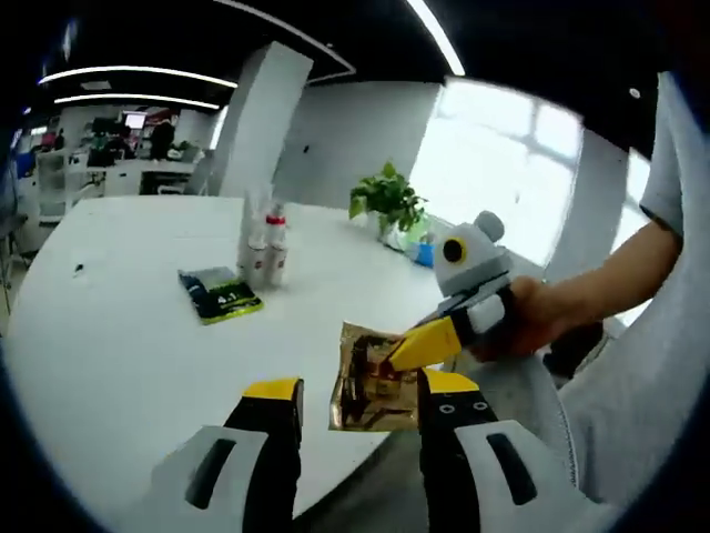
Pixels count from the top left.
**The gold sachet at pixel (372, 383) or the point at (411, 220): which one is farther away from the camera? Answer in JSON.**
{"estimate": "point at (411, 220)"}

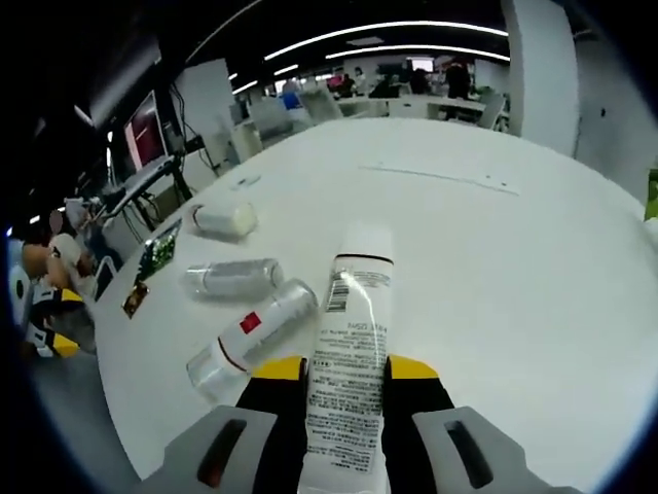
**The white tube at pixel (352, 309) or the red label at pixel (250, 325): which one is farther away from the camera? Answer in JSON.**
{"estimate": "red label"}

